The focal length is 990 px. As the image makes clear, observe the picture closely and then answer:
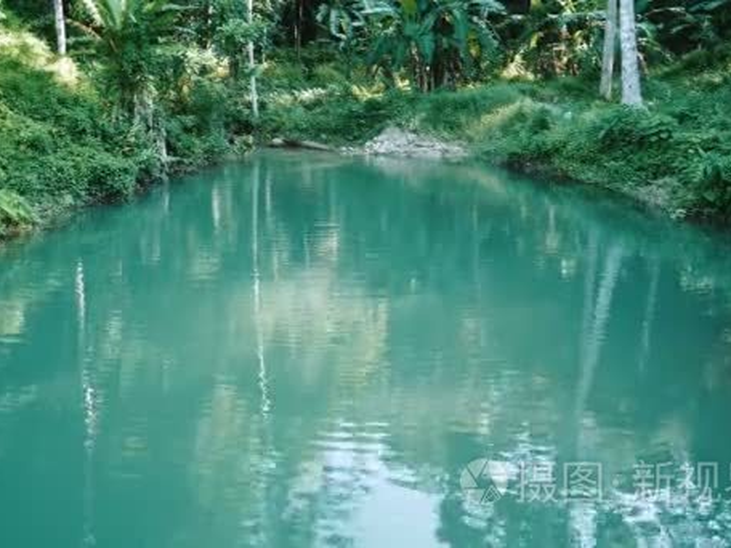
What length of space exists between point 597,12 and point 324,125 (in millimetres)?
8984

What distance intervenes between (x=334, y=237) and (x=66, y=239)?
3952mm

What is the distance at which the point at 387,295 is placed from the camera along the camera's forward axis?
11.2 m

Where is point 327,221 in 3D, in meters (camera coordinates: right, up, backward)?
(-0.63, 0.87, -16.41)

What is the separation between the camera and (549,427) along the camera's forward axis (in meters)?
7.16

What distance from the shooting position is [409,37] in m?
30.1

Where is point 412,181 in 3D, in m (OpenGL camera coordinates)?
(1.03, 2.02, -21.67)

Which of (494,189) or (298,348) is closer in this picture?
(298,348)

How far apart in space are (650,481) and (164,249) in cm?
910

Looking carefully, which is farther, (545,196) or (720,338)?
(545,196)

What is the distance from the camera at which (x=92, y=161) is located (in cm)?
1729

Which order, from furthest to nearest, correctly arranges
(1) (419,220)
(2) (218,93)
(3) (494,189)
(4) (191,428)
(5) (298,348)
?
(2) (218,93), (3) (494,189), (1) (419,220), (5) (298,348), (4) (191,428)

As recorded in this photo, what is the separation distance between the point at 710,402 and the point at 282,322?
417 centimetres

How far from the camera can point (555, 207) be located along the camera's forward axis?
17.6 meters

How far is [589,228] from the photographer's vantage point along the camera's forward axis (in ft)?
50.8

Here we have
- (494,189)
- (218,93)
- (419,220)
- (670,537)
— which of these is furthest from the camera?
(218,93)

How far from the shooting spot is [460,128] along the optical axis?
27.7 metres

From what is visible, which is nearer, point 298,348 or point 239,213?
point 298,348

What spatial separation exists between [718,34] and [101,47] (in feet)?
68.1

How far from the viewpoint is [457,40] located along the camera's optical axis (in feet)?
98.8

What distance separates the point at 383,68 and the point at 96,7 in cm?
1514

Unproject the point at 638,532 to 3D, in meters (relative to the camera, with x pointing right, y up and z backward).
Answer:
(1.55, -1.47, -5.68)

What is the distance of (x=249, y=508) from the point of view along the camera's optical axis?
19.3 feet
